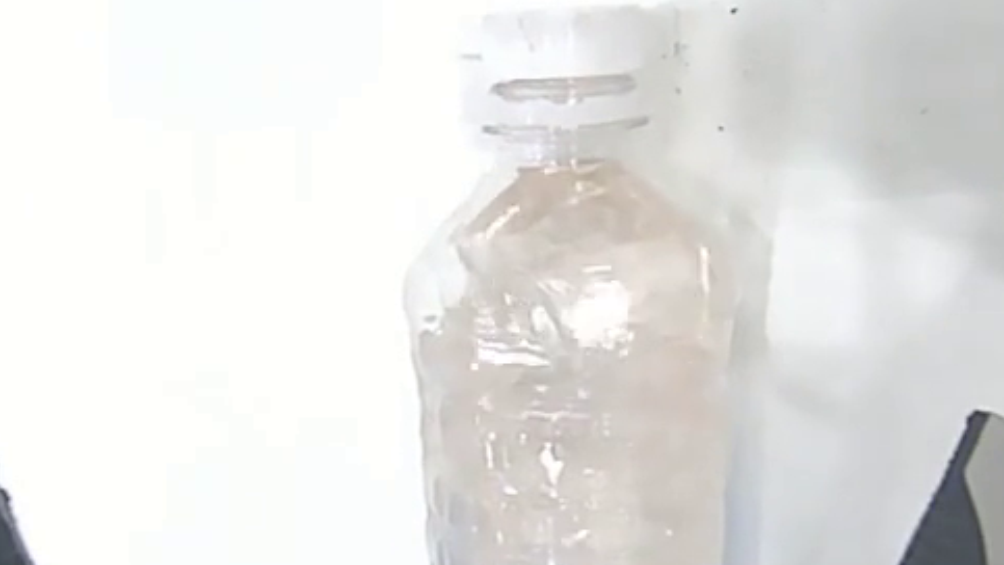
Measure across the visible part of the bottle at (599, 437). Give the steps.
Actual size ≈ 6.4 cm
Opposite edges: (424, 449), (729, 429)
Apparent size = √((729 − 424)² + (449 − 429)²) = 306 px
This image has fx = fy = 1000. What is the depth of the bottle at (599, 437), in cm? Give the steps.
Depth = focal length × actual size ÷ apparent size = 1000 × 6.4 ÷ 306 = 20.9 cm
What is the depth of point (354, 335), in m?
0.253
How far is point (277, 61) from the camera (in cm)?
23.2
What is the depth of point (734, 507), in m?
0.244
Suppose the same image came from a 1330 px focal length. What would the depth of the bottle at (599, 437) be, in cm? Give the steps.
Depth = focal length × actual size ÷ apparent size = 1330 × 6.4 ÷ 306 = 27.8 cm
